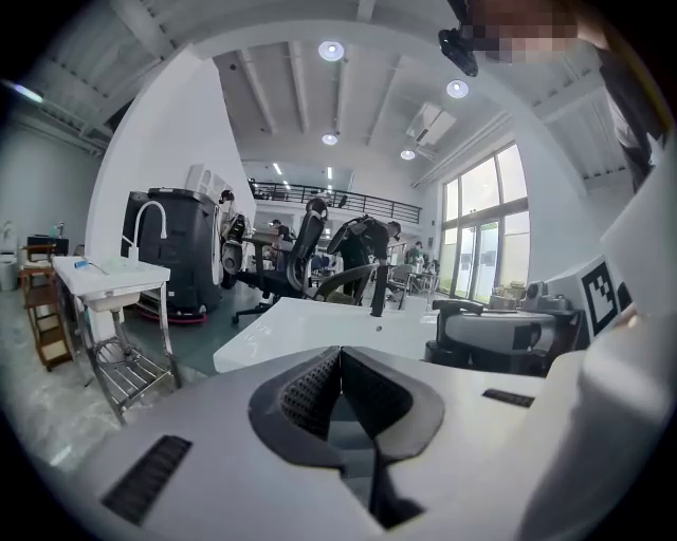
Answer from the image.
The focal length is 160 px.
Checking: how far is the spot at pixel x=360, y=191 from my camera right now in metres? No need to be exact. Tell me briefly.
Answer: About 5.9 m.
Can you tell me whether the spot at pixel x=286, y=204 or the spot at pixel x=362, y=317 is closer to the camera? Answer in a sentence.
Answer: Pretty sure it's the spot at pixel x=362, y=317.
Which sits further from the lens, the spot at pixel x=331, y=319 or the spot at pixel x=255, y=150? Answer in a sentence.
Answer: The spot at pixel x=255, y=150, it's more distant.
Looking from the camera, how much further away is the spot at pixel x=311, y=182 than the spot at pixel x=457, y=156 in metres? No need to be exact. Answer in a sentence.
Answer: It's 2.4 m deeper.
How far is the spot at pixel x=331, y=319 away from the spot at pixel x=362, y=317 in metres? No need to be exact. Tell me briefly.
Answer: Somewhere around 0.1 m.
